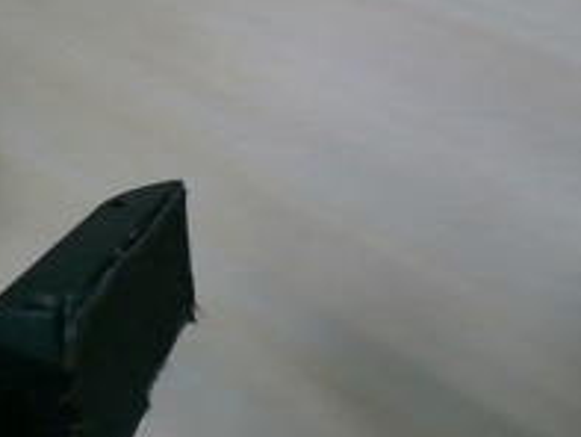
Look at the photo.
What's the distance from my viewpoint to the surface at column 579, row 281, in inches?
Maybe 4.6 inches.
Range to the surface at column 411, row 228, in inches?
Close to 5.1 inches.
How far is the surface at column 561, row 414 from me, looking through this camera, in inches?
Somewhere near 4.3 inches.
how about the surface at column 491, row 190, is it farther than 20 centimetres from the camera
no
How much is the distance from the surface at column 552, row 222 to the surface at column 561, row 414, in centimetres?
About 3.6 centimetres, straight-line.
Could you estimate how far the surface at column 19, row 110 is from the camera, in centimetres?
Around 17.6 centimetres.
